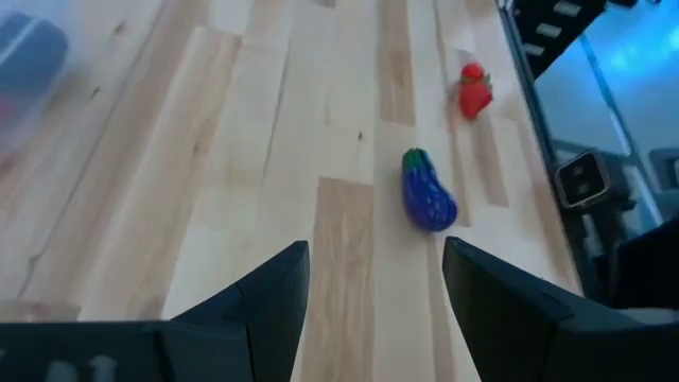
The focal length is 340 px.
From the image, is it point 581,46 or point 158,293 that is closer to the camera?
point 158,293

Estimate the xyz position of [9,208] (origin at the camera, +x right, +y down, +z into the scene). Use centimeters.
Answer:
(-21.0, 0.9, 21.4)

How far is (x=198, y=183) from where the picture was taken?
253 millimetres

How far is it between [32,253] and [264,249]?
0.138 meters

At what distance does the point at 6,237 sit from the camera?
8.12 inches

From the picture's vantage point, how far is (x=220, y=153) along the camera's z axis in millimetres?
269

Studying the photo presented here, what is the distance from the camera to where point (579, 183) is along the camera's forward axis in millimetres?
308

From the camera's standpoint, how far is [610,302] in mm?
289

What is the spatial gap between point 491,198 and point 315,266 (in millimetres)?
178

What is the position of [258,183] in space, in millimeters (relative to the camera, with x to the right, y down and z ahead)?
(-65, -9, 265)

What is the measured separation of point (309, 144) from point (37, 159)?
0.191 meters

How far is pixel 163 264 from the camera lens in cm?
22.1

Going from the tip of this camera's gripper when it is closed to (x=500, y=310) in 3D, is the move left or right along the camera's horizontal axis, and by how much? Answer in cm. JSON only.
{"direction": "right", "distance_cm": 2.3}

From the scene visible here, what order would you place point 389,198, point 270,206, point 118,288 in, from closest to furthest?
point 118,288
point 270,206
point 389,198

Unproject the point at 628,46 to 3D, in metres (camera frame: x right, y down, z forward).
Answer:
(2.152, -1.116, 2.563)

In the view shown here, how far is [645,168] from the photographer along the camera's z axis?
1.904 m

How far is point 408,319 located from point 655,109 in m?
2.876

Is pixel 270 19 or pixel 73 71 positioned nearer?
pixel 73 71

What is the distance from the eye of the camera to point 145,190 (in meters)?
0.241

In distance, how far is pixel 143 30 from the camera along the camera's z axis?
12.18 inches

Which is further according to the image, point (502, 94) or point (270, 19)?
point (502, 94)

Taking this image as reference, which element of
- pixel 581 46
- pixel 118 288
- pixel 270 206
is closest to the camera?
pixel 118 288

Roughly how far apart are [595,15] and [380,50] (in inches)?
19.37

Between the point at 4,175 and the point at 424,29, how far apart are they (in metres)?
0.421

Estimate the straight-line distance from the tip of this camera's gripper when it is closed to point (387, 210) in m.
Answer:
0.174

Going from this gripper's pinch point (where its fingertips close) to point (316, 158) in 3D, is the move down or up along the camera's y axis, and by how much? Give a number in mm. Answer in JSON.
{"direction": "up", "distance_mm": 49}

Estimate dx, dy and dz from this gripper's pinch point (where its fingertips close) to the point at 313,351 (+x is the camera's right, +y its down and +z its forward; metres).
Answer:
(-0.029, 0.081, 0.109)
